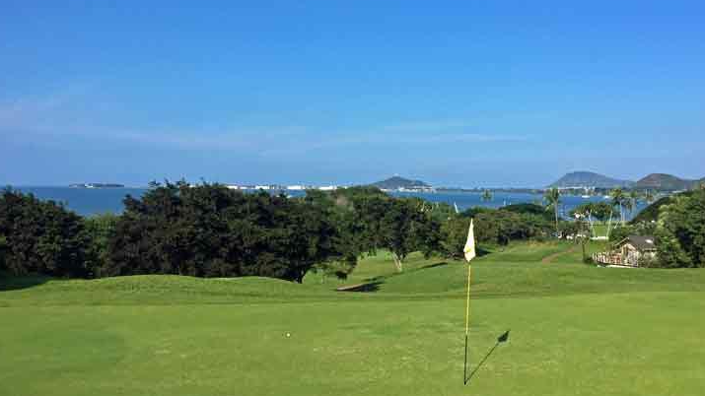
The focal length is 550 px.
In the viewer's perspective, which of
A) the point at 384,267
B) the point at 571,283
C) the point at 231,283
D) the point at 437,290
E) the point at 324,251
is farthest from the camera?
the point at 384,267

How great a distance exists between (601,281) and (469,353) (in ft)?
60.5

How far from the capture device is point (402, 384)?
7467 millimetres

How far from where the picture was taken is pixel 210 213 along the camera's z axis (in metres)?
32.5

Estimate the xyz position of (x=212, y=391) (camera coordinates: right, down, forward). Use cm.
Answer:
(-186, 257, 724)

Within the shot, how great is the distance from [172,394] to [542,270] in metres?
25.6

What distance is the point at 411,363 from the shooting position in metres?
8.45

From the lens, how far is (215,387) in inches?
291

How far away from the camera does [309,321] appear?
11760 mm

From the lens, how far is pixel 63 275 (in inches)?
1424

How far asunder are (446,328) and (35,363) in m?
7.28

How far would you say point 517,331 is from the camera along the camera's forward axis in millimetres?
10593

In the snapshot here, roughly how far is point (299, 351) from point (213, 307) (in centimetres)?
542

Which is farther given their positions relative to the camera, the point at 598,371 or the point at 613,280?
the point at 613,280

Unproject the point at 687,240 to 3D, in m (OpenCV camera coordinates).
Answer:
(25.27, 3.24, 41.28)

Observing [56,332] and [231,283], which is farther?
[231,283]

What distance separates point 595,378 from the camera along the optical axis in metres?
7.73

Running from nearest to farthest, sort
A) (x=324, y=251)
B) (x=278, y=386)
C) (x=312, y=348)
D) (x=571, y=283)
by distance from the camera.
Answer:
(x=278, y=386) < (x=312, y=348) < (x=571, y=283) < (x=324, y=251)

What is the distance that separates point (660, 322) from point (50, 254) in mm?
33893

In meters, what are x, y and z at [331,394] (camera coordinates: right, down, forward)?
(-0.27, 2.54, 7.04)

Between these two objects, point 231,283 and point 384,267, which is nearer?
point 231,283

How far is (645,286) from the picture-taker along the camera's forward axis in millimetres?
22174

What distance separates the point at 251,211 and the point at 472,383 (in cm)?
2912
